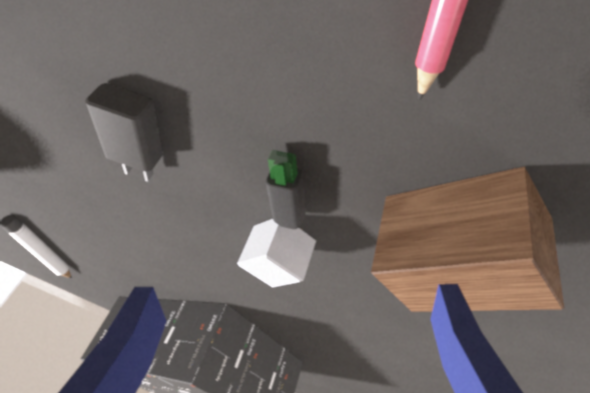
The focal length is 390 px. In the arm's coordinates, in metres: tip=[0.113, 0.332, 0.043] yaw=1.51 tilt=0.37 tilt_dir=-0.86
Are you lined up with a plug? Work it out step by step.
Plug: at (285, 190)
Spot straight below the gripper: (345, 147)
Offset right in the image ~ -0.027 m
Offset up in the image ~ -0.023 m
Image right, in the arm's axes = (cos(yaw), sin(yaw)) = (cos(1.51), sin(1.51)) = (0.061, 0.998)
Image up, in the arm's axes = (-sin(yaw), cos(yaw)) = (-0.998, 0.061)
Move = offset right * image right + offset up * image up = -0.027 * (0.061, 0.998) + (-0.023) * (-0.998, 0.061) = (0.021, -0.028) m
Goal = tip + move = (0.113, 0.332) + (0.021, -0.028) = (0.134, 0.304) m
Length of the move = sqrt(0.021**2 + (-0.028)**2) = 0.035 m
Lined up (within 0.02 m)? 0.035 >= 0.02, so no
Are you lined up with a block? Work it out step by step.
Block: at (471, 244)
Spot straight below the gripper: (345, 147)
Offset right in the image ~ 0.056 m
Offset up in the image ~ -0.004 m
Image right, in the arm's axes = (cos(yaw), sin(yaw)) = (cos(1.51), sin(1.51)) = (0.061, 0.998)
Image up, in the arm's axes = (-sin(yaw), cos(yaw)) = (-0.998, 0.061)
Move = offset right * image right + offset up * image up = 0.056 * (0.061, 0.998) + (-0.004) * (-0.998, 0.061) = (0.007, 0.056) m
Goal = tip + move = (0.113, 0.332) + (0.007, 0.056) = (0.120, 0.388) m
Length of the move = sqrt(0.007**2 + 0.056**2) = 0.056 m
Lined up (within 0.02 m)? 0.056 >= 0.02, so no
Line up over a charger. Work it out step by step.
Charger: at (126, 127)
Spot straight below the gripper: (345, 147)
Offset right in the image ~ -0.102 m
Offset up in the image ~ 0.004 m
Image right, in the arm's axes = (cos(yaw), sin(yaw)) = (cos(1.51), sin(1.51)) = (0.061, 0.998)
Image up, in the arm's axes = (-sin(yaw), cos(yaw)) = (-0.998, 0.061)
Move = offset right * image right + offset up * image up = -0.102 * (0.061, 0.998) + 0.004 * (-0.998, 0.061) = (-0.010, -0.102) m
Goal = tip + move = (0.113, 0.332) + (-0.010, -0.102) = (0.103, 0.230) m
Length of the move = sqrt((-0.010)**2 + (-0.102)**2) = 0.102 m
Lined up before moving (within 0.02 m)? 0.102 >= 0.02, so no
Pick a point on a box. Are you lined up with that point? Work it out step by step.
Box: at (212, 354)
Spot straight below the gripper: (345, 147)
Offset right in the image ~ -0.109 m
Offset up in the image ~ -0.265 m
Image right, in the arm's axes = (cos(yaw), sin(yaw)) = (cos(1.51), sin(1.51)) = (0.061, 0.998)
Image up, in the arm's axes = (-sin(yaw), cos(yaw)) = (-0.998, 0.061)
Move = offset right * image right + offset up * image up = -0.109 * (0.061, 0.998) + (-0.265) * (-0.998, 0.061) = (0.258, -0.125) m
Goal = tip + move = (0.113, 0.332) + (0.258, -0.125) = (0.371, 0.207) m
Length of the move = sqrt(0.258**2 + (-0.125)**2) = 0.287 m
Lined up (within 0.02 m)? 0.287 >= 0.02, so no
